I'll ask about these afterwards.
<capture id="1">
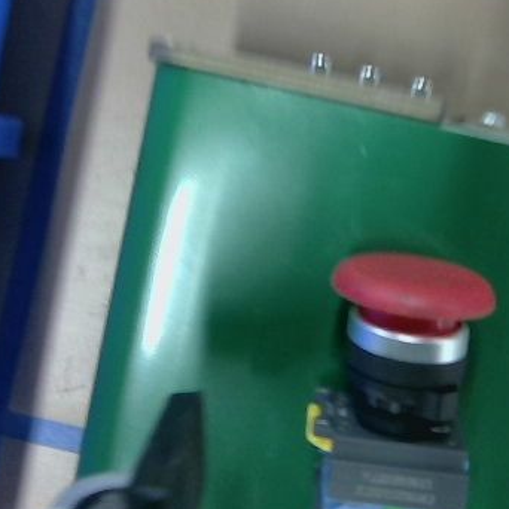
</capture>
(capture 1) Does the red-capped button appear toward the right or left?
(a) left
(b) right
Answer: b
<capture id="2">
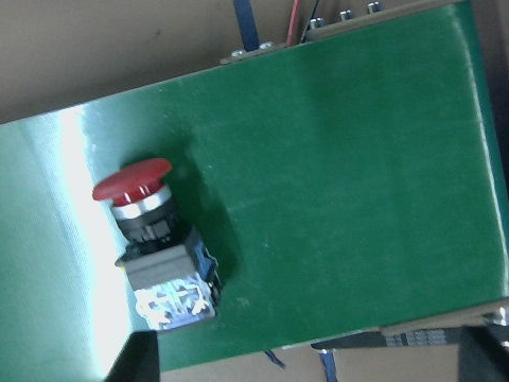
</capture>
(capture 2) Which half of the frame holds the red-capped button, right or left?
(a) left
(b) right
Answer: a
